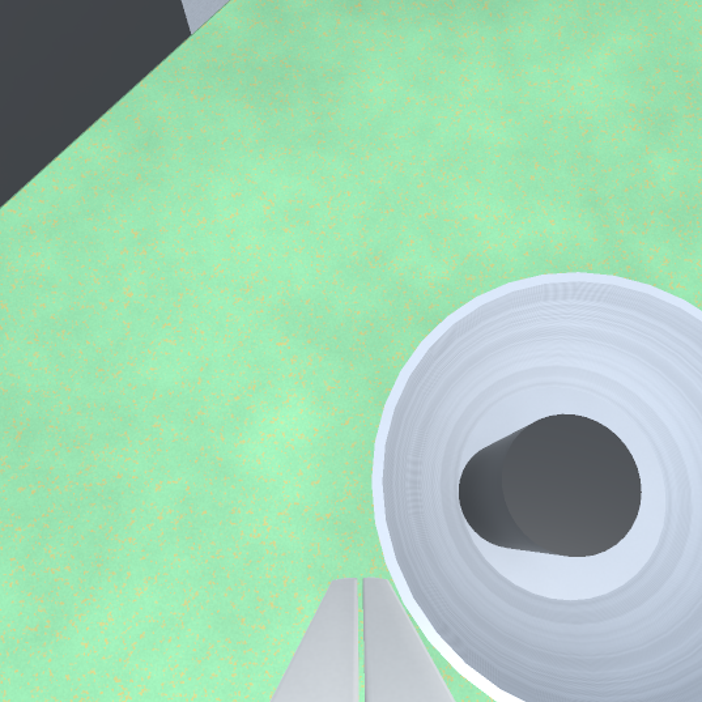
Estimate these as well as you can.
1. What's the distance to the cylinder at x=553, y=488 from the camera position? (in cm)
15.7 centimeters
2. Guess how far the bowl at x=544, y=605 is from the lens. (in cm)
20.3 centimeters
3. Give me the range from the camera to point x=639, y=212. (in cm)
24.4 centimeters
